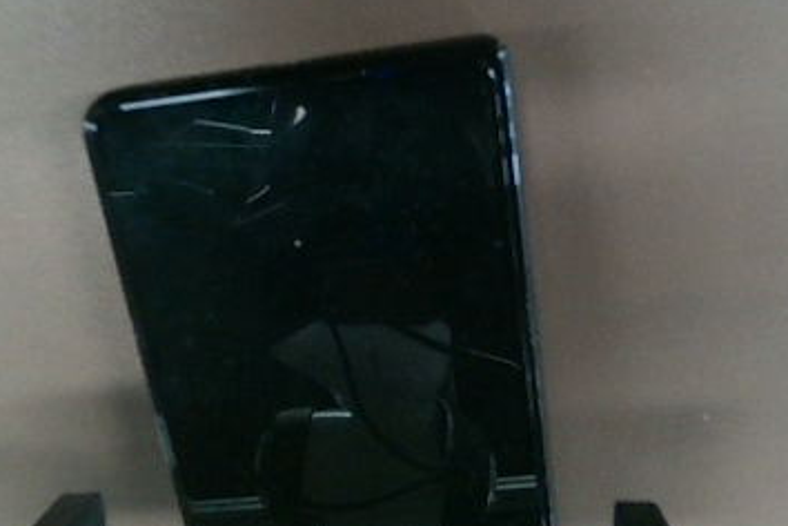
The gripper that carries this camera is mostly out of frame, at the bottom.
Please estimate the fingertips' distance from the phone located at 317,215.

6.3 centimetres

